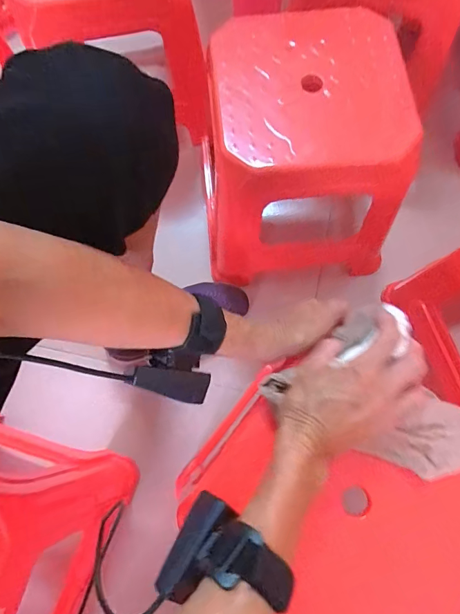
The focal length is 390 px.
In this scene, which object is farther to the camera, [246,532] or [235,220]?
[235,220]

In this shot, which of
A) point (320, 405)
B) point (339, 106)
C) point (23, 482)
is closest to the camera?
point (320, 405)

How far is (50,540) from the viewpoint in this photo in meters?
0.396

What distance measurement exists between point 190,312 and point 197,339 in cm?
2.4

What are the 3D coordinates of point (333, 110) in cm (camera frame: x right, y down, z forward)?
(12.9, -24.4, 49.7)

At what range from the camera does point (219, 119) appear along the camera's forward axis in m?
0.484

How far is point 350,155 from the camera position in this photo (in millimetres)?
463

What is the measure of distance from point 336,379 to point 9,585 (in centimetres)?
34.7

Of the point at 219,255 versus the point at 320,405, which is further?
the point at 219,255

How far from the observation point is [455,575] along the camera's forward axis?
0.318 metres

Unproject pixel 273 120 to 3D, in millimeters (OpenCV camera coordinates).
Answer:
(54, -226, 487)

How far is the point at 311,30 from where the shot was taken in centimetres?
51.9

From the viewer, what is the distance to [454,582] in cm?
31.7

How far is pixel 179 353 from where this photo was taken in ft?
1.086

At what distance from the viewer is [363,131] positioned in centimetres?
47.9

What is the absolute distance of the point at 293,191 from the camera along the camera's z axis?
0.488 metres

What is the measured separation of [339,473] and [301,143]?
1.227 feet

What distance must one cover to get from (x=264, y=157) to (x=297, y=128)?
0.200ft

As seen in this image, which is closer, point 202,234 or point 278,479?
point 278,479

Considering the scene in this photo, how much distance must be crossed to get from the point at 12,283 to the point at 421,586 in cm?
38.7

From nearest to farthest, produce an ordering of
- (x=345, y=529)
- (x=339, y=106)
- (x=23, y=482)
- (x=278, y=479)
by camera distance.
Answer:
(x=278, y=479) < (x=345, y=529) < (x=23, y=482) < (x=339, y=106)

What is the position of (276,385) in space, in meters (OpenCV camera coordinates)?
(0.044, 0.074, 0.363)

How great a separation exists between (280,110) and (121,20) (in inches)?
10.76
